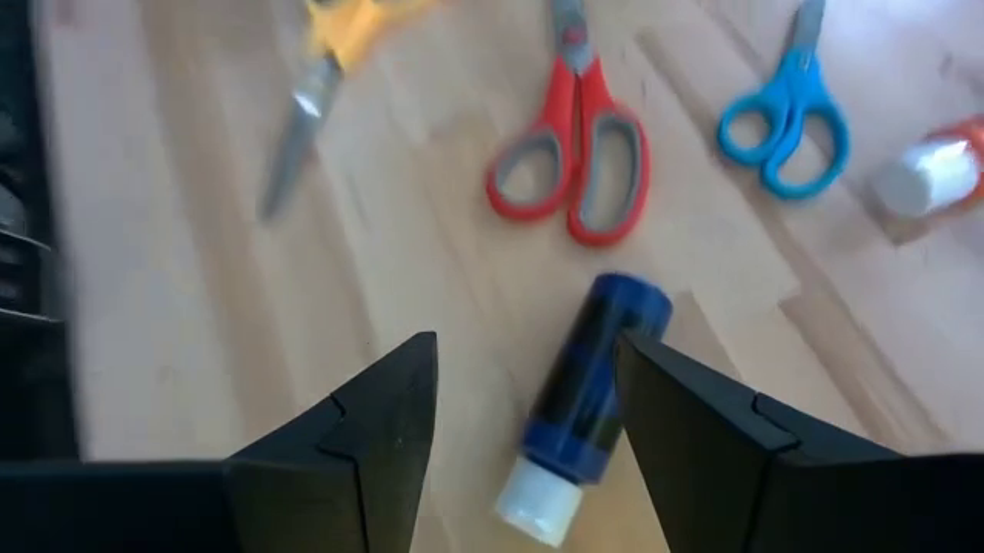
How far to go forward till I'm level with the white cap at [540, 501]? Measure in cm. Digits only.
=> 4
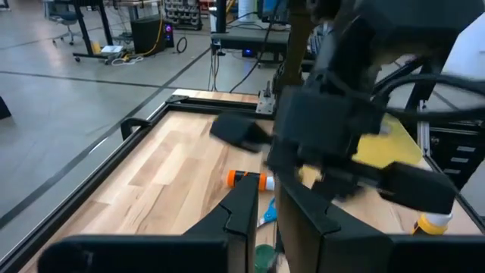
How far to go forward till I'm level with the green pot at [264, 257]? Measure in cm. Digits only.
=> 12
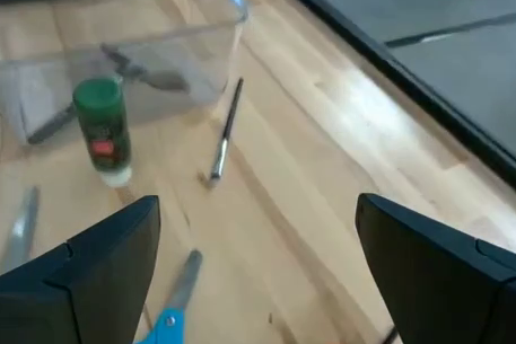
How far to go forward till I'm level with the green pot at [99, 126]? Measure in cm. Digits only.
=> 15
